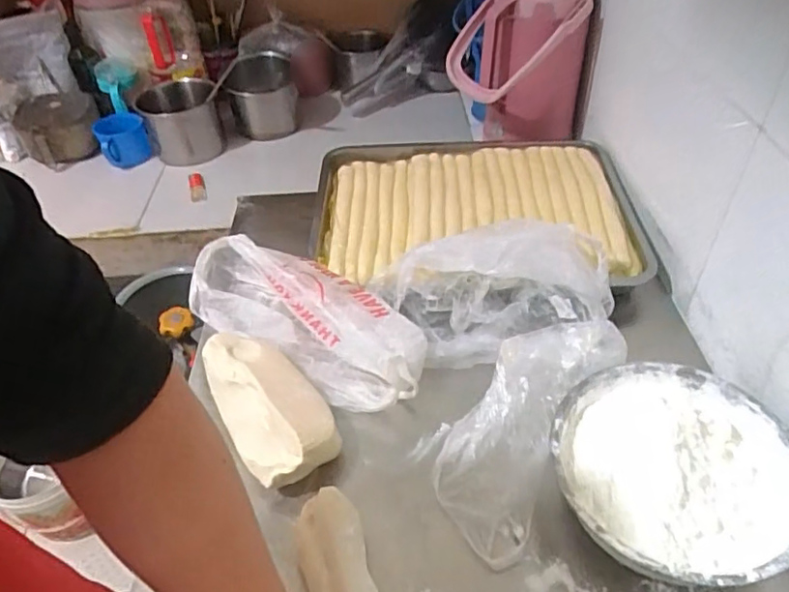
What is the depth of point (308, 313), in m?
0.67
